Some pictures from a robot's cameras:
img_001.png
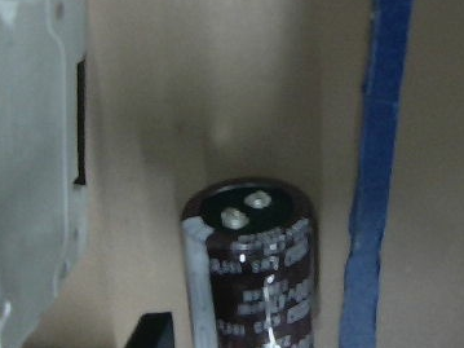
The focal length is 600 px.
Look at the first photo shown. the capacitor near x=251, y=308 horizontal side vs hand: left
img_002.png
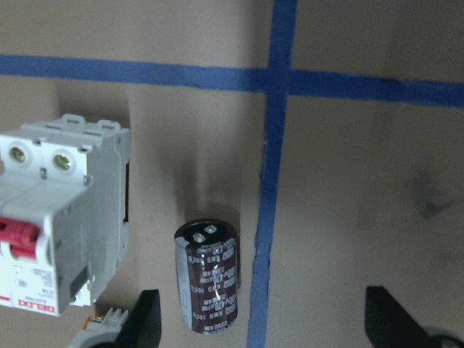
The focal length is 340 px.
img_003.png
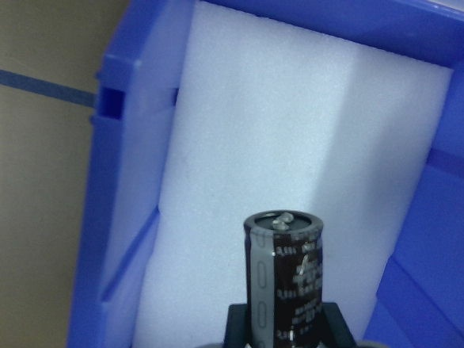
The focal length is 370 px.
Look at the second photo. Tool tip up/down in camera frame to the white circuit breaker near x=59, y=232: up
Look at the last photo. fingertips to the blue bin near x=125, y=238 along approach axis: 36 mm
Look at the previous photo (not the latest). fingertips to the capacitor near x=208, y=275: 27 mm
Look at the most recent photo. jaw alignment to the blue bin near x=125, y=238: 80 mm left / 30 mm up
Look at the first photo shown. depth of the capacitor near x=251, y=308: 133 mm
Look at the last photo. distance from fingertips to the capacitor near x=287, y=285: 40 mm
